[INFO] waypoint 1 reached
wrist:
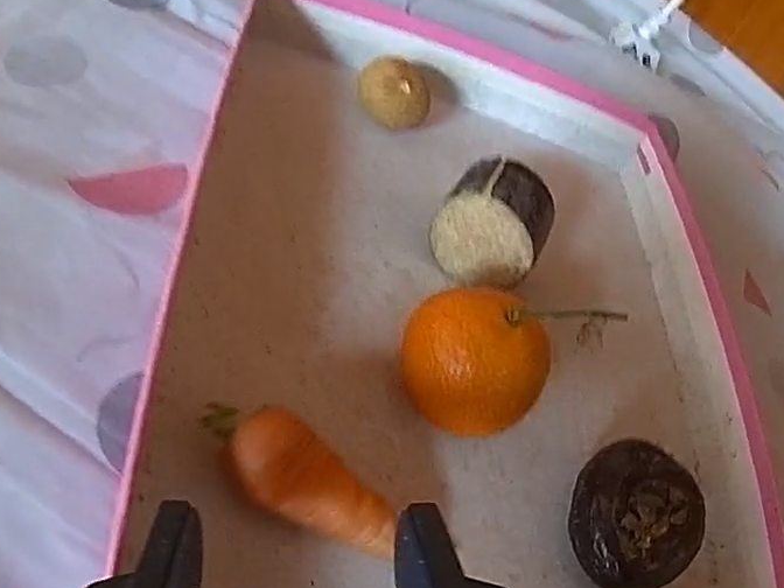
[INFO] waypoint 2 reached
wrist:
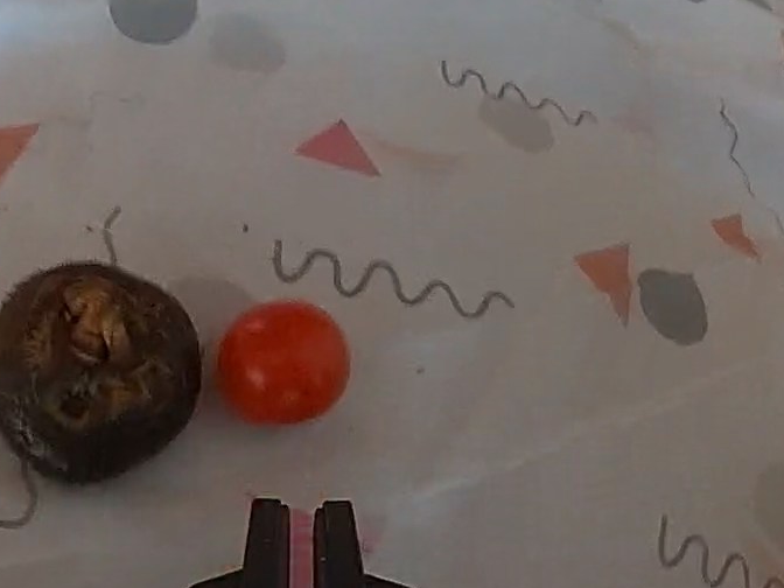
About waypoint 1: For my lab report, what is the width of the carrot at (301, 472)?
~1.9 centimeters

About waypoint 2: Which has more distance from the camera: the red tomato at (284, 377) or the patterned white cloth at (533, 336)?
the patterned white cloth

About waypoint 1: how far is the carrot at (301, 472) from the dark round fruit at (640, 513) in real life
~8.8 centimeters

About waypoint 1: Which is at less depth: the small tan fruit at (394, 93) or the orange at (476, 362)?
the orange

